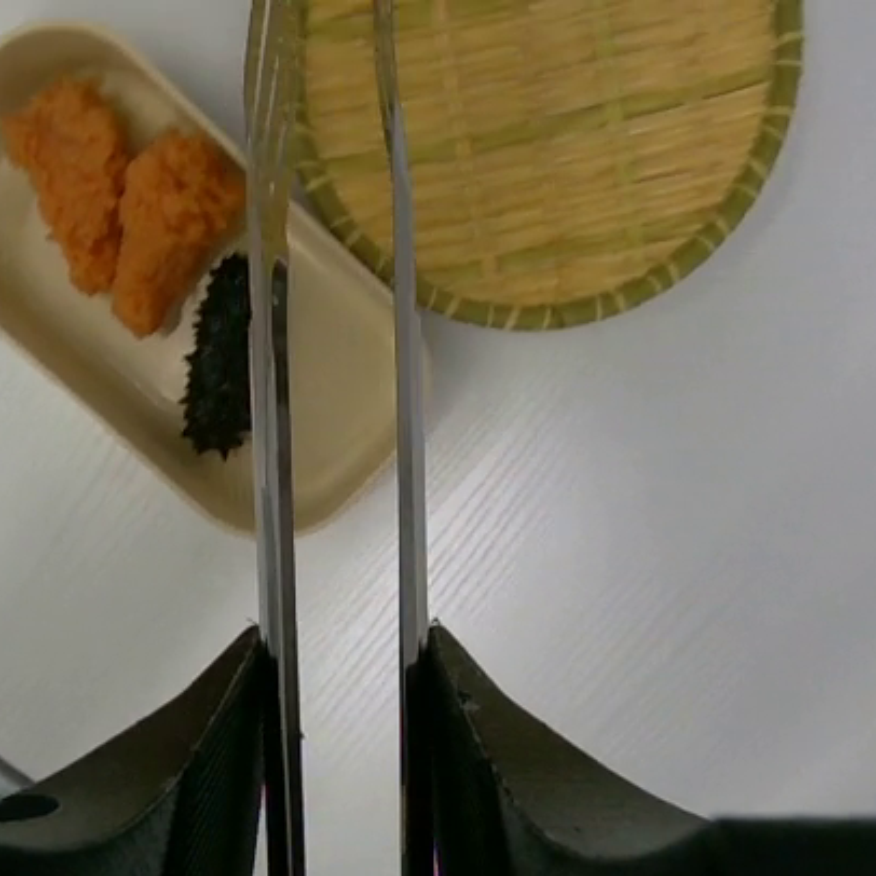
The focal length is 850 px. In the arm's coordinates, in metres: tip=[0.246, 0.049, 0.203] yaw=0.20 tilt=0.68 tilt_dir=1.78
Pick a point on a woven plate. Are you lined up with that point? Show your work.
Woven plate: pixel (596, 139)
Spot straight below the gripper: (354, 498)
Error right in the picture ~ 0.086 m
Error up in the picture ~ 0.126 m
Picture right, in the arm's axes = (cos(yaw), sin(yaw)) = (cos(0.20), sin(0.20)) = (0.980, 0.199)
Picture up, in the arm's axes = (-sin(yaw), cos(yaw)) = (-0.199, 0.980)
Move = error right * picture right + error up * picture up = 0.086 * (0.980, 0.199) + 0.126 * (-0.199, 0.980) = (0.059, 0.141) m
Target = tip + move = (0.246, 0.049) + (0.059, 0.141) = (0.305, 0.190) m
Length of the move = sqrt(0.059**2 + 0.141**2) = 0.153 m
Lined up (within 0.02 m)? 0.153 >= 0.02, so no
